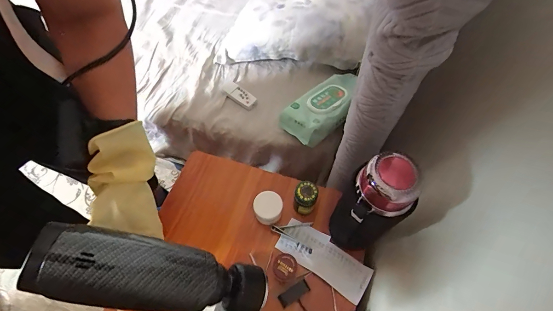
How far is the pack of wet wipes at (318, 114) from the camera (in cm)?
66.9
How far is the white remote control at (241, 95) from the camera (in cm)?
74.3
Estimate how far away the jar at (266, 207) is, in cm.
54.3
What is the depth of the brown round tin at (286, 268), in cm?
47.7
